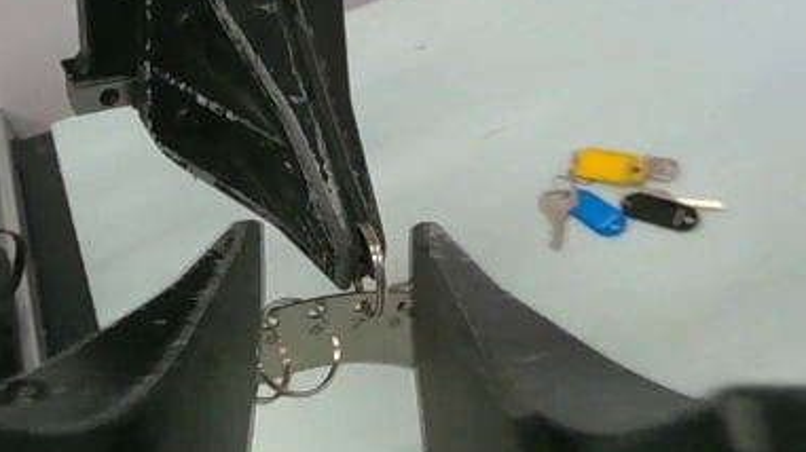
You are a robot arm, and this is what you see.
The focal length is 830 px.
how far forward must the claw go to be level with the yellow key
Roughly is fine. about 0.26 meters
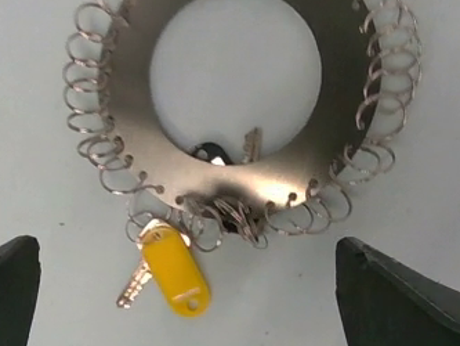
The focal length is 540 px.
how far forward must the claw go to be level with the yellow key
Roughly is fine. about 0.06 meters
